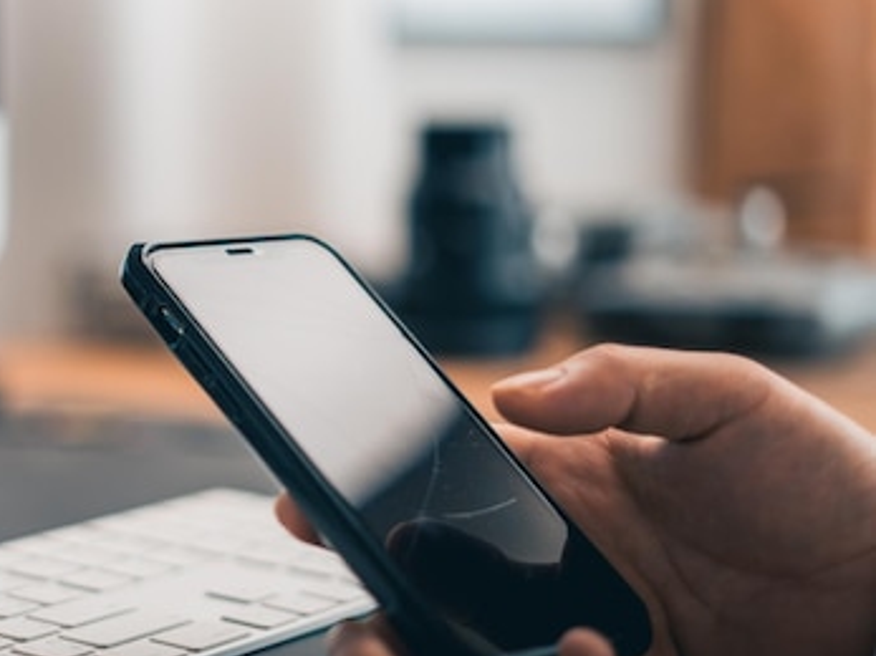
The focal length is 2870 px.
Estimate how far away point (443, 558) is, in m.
0.685
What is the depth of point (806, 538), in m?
0.774
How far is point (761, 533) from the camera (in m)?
0.778
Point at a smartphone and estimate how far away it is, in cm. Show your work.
Pixel: (384, 457)
Endpoints: (183, 246), (622, 654)
Size in pixels = √((622 - 183)² + (654 - 246)²) = 599 px
True size ≈ 14.7 cm
Distance from the camera = focal length · true size / size in pixels = 2870 · 14.7 / 599 = 70.4 cm
